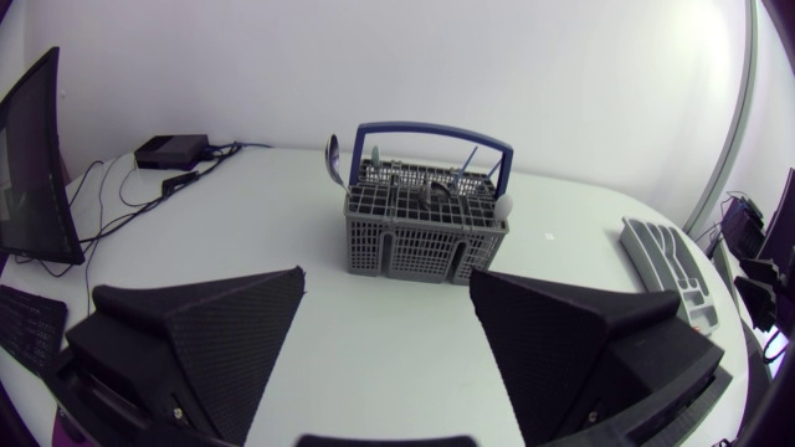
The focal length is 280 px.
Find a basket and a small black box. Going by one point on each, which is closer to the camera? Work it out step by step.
Basket: pixel (426, 230), depth ≈ 35.3 cm
Small black box: pixel (173, 152), depth ≈ 58.5 cm
Compare the depths: 35.3 < 58.5
Closer to the camera: basket
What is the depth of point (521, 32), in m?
0.525
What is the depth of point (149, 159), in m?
0.589
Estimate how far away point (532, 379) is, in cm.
6.1
